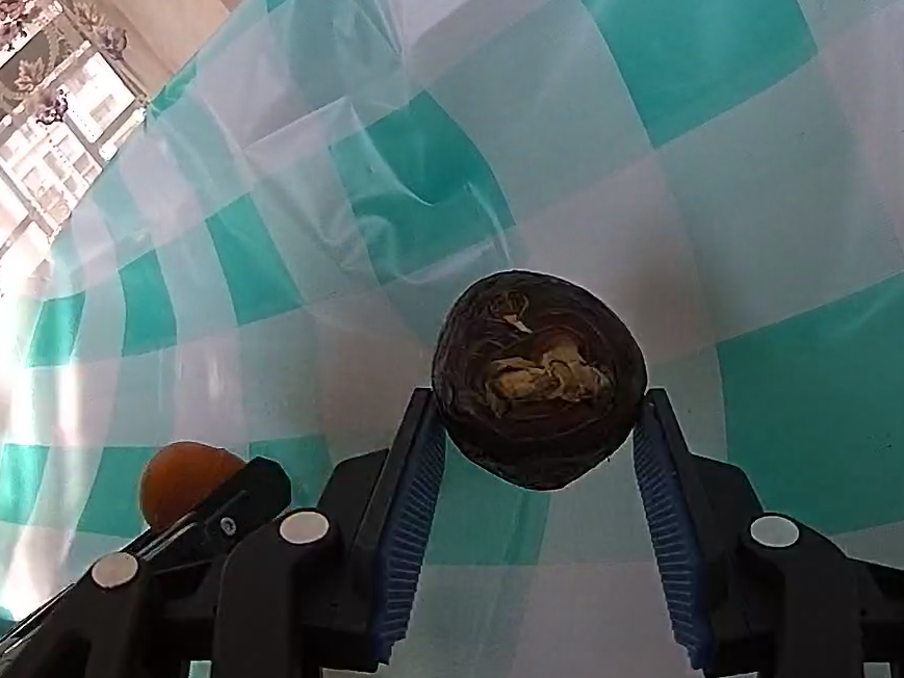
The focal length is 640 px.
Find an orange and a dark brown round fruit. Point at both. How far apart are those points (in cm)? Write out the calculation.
Orange: at (179, 473), depth ≈ 17.8 cm
Dark brown round fruit: at (537, 375), depth ≈ 11.0 cm
Difference across the image ≈ 12.9 cm
Depth difference = 17.8 - 11.0 = 6.8 cm
Total distance = √(difference across the image² + depth difference²) = √(12.9² + 6.8²) = 14.6 cm
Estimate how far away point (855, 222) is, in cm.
13.9
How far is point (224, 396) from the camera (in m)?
0.284
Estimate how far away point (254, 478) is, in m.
0.177
